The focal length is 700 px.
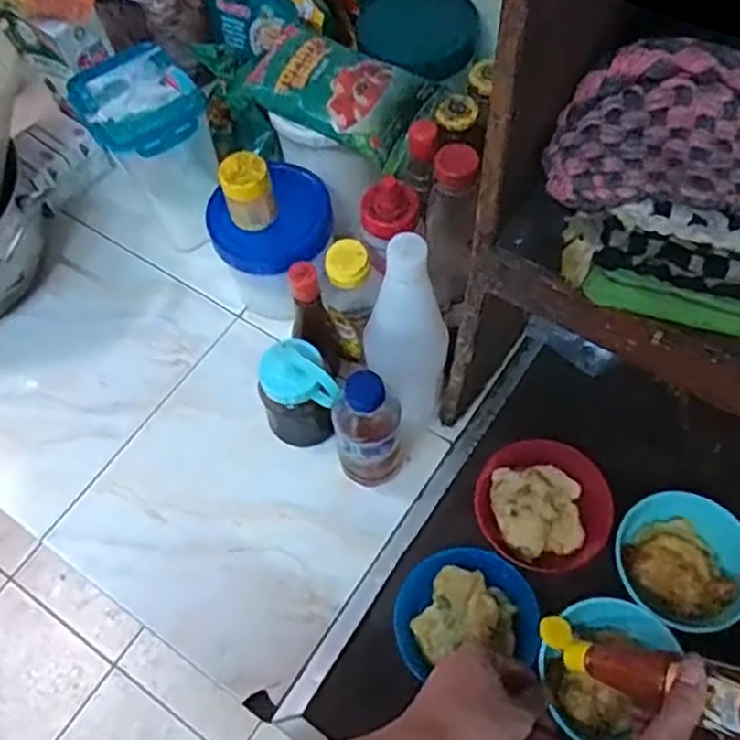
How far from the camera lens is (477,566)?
1.986 feet

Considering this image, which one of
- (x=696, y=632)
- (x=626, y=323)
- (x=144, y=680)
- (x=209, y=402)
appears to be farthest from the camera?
(x=144, y=680)

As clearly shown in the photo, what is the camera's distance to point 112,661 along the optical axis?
53.20 inches

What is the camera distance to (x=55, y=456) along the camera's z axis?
71.0cm

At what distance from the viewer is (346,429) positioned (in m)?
0.576

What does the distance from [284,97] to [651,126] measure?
0.392 metres

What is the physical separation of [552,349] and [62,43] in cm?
60.8

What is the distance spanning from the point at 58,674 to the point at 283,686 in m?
0.981

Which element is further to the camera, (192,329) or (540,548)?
(192,329)

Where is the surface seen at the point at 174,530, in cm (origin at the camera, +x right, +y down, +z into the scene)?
(-18.6, 15.3, 66.0)

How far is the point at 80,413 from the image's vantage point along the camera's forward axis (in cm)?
71.7

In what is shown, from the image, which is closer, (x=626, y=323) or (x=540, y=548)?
(x=626, y=323)

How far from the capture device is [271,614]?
62.4 cm

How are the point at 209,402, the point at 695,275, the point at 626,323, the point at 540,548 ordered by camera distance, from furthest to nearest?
the point at 209,402, the point at 540,548, the point at 626,323, the point at 695,275

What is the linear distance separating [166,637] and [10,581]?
0.998 m

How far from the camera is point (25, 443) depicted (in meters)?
0.727

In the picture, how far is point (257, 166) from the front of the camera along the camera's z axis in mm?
643

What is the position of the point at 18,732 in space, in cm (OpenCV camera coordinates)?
(-66.2, 68.2, 130.7)

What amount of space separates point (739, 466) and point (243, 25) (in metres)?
0.705

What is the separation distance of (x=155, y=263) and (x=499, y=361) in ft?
1.335

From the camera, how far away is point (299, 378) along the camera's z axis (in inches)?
23.86

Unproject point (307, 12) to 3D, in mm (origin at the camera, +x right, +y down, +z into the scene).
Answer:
(-71, -406, 795)

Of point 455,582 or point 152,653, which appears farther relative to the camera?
point 152,653
